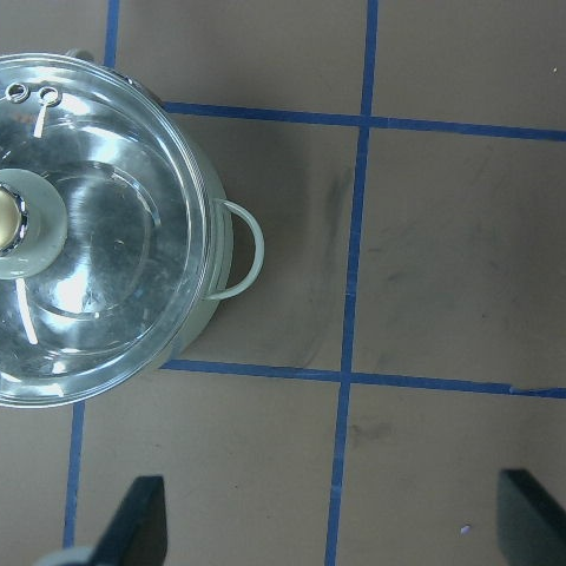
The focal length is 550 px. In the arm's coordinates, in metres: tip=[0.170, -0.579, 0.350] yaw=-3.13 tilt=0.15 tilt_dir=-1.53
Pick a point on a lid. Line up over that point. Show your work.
Lid: at (57, 203)
Where the gripper would land: (303, 368)
Offset right in the image ~ -0.156 m
Offset up in the image ~ 0.121 m
Image right, in the arm's axes = (cos(yaw), sin(yaw)) = (cos(-3.13), sin(-3.13)) = (-1.000, -0.012)
Image up, in the arm's axes = (-sin(yaw), cos(yaw)) = (0.012, -1.000)
Move = offset right * image right + offset up * image up = -0.156 * (-1.000, -0.012) + 0.121 * (0.012, -1.000) = (0.157, -0.119) m
Target = tip + move = (0.170, -0.579) + (0.157, -0.119) = (0.327, -0.698) m
Distance to move = sqrt(0.157**2 + (-0.119)**2) = 0.197 m
Lined up to begin with (within 0.02 m)? 0.197 >= 0.02, so no
